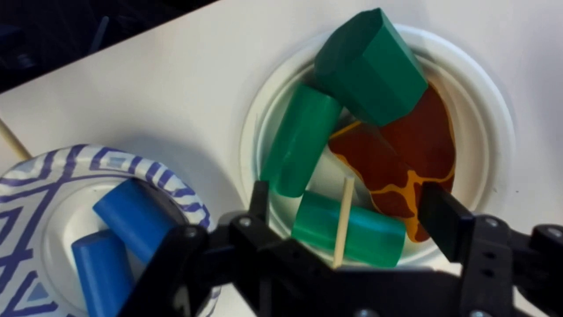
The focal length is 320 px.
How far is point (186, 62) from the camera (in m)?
0.212
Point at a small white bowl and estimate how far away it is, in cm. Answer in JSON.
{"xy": [469, 93], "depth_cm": 17.6}
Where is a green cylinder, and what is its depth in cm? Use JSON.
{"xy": [313, 110], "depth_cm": 17.4}
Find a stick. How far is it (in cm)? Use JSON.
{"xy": [349, 181], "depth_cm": 18.5}
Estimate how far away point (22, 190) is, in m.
0.185
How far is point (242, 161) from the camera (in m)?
0.206
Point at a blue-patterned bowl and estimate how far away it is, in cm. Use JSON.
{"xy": [53, 186], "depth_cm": 20.1}
